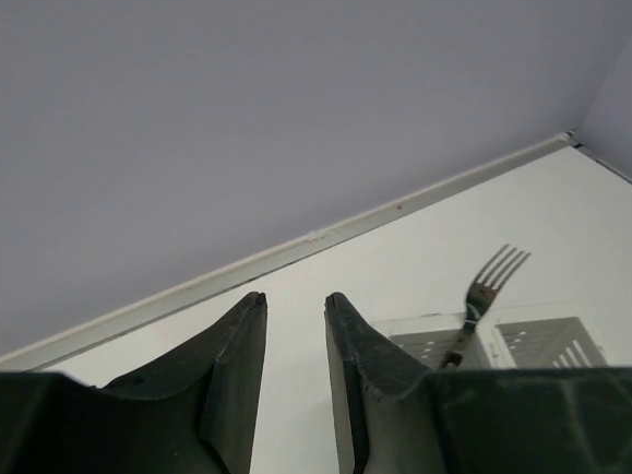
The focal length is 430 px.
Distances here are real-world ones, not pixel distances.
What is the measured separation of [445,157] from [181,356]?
2.062 ft

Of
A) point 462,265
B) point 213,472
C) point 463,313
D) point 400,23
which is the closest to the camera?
point 213,472

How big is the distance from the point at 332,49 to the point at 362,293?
277 millimetres

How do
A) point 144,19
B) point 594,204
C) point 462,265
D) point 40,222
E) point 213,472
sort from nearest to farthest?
1. point 213,472
2. point 144,19
3. point 40,222
4. point 462,265
5. point 594,204

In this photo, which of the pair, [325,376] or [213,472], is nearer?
[213,472]

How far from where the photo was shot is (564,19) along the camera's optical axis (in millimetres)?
573

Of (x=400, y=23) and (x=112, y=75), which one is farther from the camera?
(x=400, y=23)

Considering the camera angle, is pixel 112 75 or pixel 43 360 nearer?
pixel 112 75

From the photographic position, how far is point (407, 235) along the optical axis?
59.8cm

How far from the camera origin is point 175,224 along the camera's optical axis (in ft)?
1.550

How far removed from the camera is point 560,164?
0.721m

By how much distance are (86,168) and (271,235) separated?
0.820 feet

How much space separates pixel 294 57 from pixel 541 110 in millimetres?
495

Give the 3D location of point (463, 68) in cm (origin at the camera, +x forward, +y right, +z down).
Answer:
(53.7, 18.3, -20.9)

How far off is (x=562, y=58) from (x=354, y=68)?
380mm

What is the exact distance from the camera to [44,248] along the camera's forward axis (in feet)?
1.335

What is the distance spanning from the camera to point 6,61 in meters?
0.291

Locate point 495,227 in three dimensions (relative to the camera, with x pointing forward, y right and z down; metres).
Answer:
(0.614, 0.257, -0.013)

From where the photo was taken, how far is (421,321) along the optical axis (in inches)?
13.94

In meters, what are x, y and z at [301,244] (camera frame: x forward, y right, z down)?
(0.594, -0.020, 0.010)

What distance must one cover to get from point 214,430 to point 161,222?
1.375 feet

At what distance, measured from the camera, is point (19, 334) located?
18.10 inches

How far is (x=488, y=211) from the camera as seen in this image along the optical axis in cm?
63.8
